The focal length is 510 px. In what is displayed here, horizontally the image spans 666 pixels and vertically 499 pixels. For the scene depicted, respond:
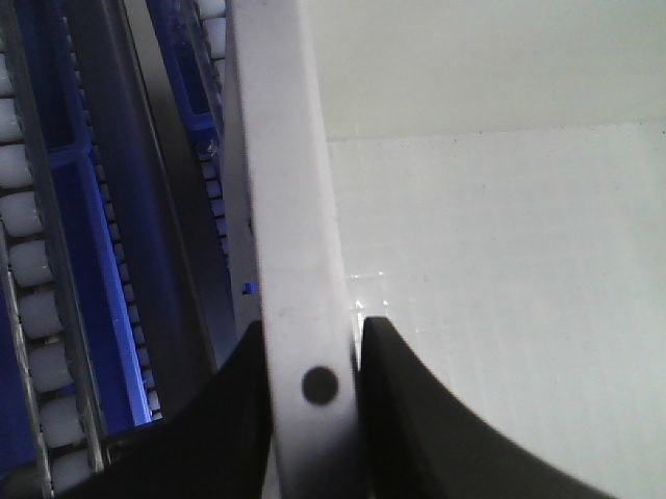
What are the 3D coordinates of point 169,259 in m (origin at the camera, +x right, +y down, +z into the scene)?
(-0.100, 0.022, 0.338)

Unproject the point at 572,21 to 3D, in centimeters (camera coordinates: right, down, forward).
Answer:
(11.2, -9.2, 23.1)

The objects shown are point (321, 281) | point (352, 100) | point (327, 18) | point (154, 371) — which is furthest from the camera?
point (154, 371)

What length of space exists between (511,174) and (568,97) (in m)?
0.058

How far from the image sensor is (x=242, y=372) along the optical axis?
9.1 centimetres

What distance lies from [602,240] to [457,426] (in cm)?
32.3

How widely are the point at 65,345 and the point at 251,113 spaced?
277mm

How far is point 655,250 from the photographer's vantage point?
352mm

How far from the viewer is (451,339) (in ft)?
1.032

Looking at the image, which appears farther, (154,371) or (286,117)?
(154,371)

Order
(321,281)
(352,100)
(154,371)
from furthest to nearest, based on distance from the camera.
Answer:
1. (154,371)
2. (352,100)
3. (321,281)

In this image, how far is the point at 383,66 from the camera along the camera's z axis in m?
0.241

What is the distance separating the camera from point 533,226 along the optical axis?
34.3 centimetres

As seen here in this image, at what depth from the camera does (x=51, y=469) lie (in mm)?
301

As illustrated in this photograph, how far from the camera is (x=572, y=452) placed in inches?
12.28

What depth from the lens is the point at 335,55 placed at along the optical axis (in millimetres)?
224

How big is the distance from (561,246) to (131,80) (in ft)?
1.054

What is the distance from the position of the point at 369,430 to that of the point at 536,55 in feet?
0.749

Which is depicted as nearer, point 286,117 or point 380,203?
point 286,117

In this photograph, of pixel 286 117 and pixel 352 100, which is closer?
pixel 286 117

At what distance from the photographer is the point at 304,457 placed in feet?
0.278

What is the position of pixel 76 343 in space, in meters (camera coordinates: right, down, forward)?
(-0.151, 0.072, 0.320)

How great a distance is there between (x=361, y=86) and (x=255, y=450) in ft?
0.689
